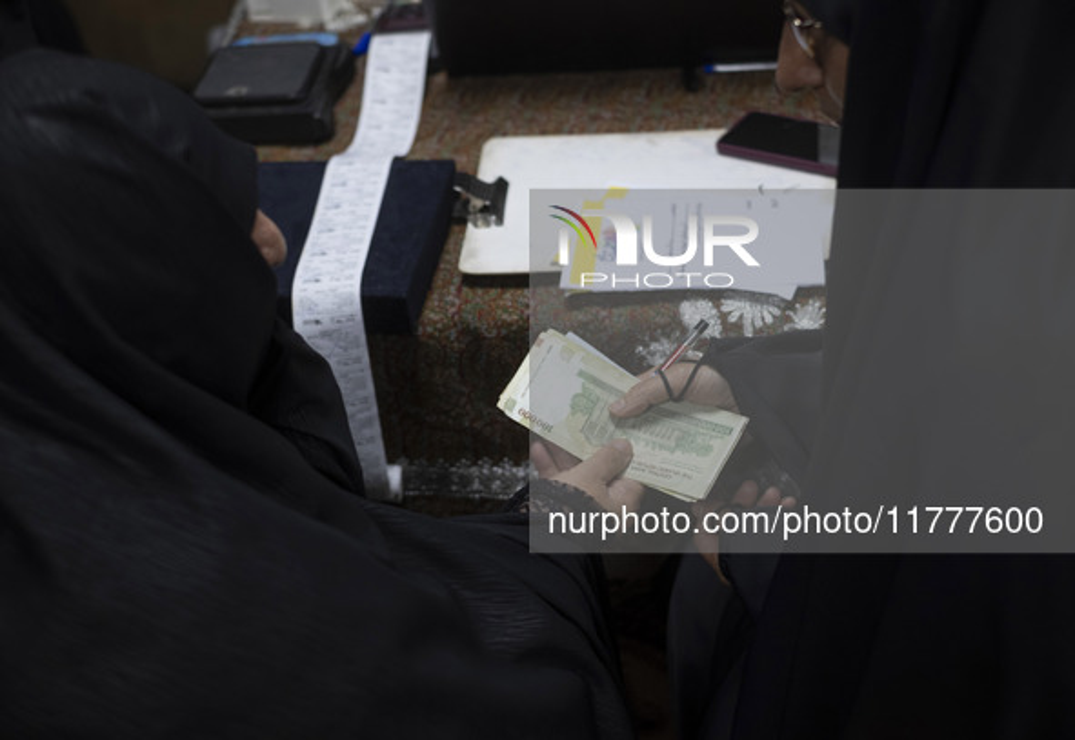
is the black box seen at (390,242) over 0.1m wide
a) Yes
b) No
a
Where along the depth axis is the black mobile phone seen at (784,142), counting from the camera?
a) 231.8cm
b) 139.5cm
b
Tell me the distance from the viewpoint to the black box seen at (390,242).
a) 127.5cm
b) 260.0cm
a
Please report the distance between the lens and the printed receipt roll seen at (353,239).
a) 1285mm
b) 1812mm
a
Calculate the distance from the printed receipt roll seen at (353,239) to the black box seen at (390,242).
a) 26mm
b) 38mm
b
